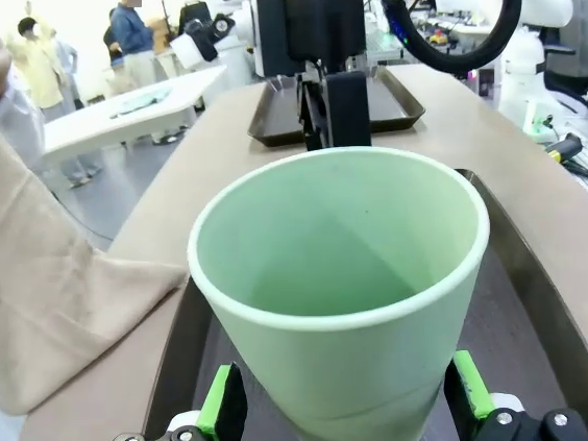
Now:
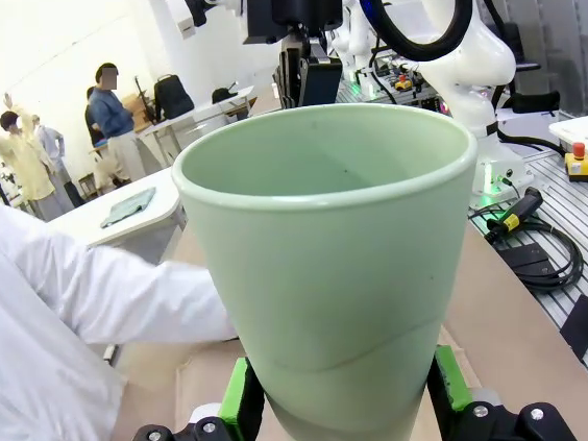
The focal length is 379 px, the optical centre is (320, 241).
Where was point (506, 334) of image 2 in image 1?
[575, 226]
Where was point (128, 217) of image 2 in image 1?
[141, 109]
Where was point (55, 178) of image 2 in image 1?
[65, 89]
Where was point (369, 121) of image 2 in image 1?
moved
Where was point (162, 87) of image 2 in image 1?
[188, 11]
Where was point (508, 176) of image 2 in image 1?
[548, 120]
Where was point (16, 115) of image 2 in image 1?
[34, 21]
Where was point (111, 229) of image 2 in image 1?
[121, 119]
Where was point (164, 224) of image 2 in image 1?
[178, 117]
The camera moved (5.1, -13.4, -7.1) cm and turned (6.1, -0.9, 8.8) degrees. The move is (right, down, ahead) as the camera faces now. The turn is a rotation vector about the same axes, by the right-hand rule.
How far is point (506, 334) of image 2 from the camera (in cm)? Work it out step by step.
Match in image 1: (575, 226)
Lens distortion: too large to triangulate
Depth by eye ≈ 40.9 cm
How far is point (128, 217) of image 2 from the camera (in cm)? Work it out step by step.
Match in image 1: (141, 109)
Lens distortion: too large to triangulate
Depth by eye ≈ 119.6 cm
